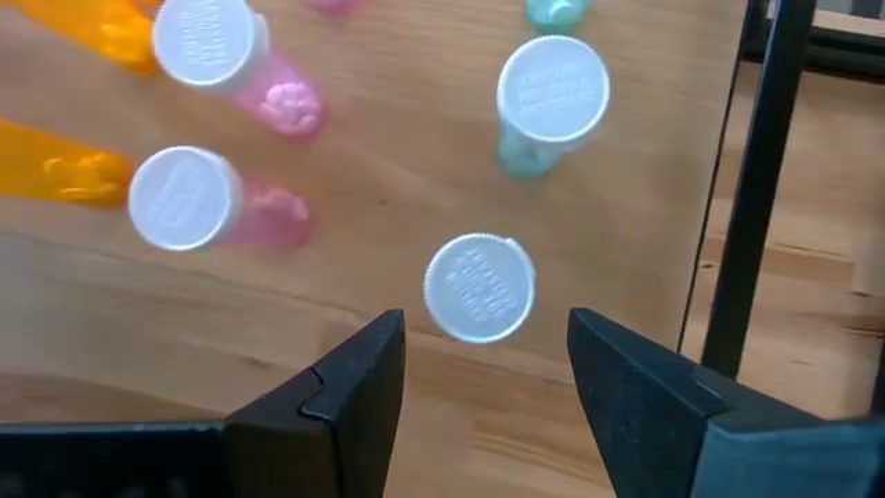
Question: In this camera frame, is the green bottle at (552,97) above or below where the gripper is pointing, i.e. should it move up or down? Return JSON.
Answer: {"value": "up"}

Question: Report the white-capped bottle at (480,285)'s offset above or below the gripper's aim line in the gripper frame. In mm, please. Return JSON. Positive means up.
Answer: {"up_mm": 15}

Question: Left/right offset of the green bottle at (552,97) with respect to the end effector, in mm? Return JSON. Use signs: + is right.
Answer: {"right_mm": 13}

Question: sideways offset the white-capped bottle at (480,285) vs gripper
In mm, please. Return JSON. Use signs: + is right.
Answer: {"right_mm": -4}

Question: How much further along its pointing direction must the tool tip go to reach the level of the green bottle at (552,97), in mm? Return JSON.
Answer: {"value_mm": 15}

